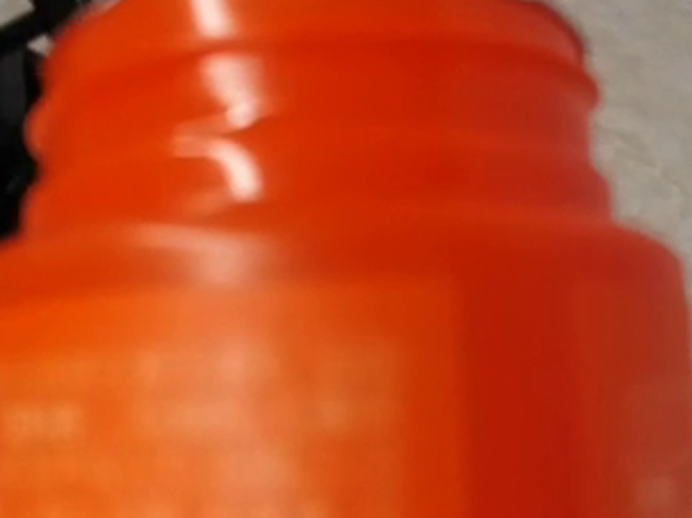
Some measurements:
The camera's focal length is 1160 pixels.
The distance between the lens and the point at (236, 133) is 6 centimeters.
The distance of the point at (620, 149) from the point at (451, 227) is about 47 centimeters.
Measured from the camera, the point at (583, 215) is 7 centimeters away.
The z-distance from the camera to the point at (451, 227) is 6 centimeters.
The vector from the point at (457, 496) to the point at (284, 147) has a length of 2 centimeters.
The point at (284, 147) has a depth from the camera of 6 centimeters.
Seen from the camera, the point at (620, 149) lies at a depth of 51 centimeters.
